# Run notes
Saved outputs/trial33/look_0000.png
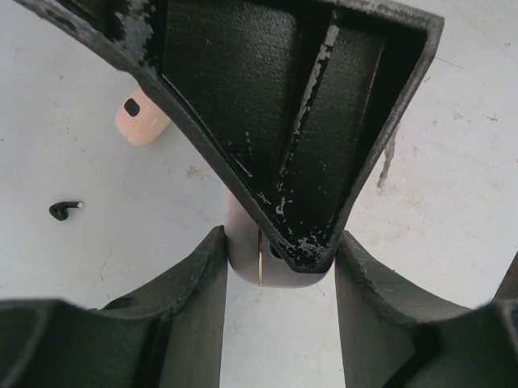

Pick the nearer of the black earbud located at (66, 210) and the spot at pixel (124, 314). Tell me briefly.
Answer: Closer: the spot at pixel (124, 314)
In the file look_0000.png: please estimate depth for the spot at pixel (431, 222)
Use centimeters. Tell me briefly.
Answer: 25.7 centimetres or so.
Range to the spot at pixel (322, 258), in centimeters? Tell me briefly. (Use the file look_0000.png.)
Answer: Roughly 10.7 centimetres.
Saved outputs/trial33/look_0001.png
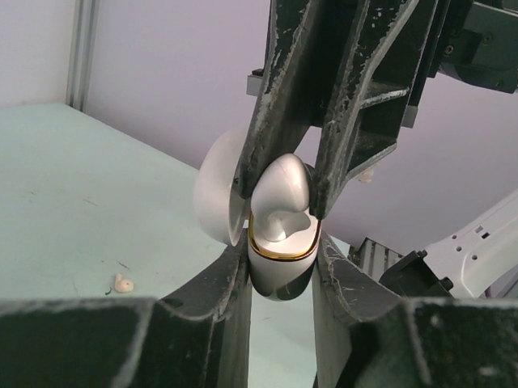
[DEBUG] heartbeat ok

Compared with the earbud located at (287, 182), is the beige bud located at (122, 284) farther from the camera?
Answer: yes
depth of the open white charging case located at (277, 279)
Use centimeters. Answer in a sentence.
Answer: The depth is 10.8 centimetres.
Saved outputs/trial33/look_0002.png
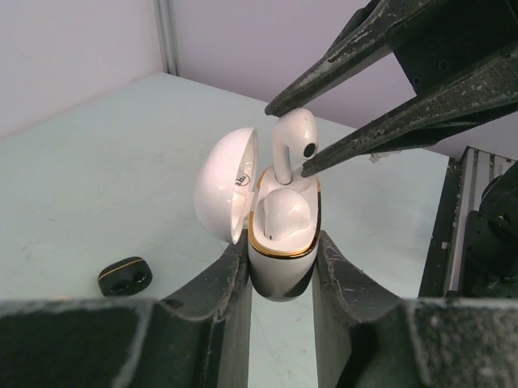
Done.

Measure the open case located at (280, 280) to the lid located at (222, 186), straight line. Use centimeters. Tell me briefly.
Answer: About 3.3 centimetres, straight-line.
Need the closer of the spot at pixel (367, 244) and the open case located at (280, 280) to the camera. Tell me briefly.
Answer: Closer: the open case located at (280, 280)
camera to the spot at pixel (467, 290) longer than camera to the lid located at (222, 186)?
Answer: yes
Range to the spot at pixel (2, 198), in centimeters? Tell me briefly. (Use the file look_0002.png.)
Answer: Depth: 51.9 centimetres.
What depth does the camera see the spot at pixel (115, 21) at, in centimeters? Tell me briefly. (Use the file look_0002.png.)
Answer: 74.3 centimetres from the camera.
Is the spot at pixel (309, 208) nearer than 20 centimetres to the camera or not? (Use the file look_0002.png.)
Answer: yes
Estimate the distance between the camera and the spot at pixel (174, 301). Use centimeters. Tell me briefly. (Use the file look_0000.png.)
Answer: Looks like 7.8 centimetres.
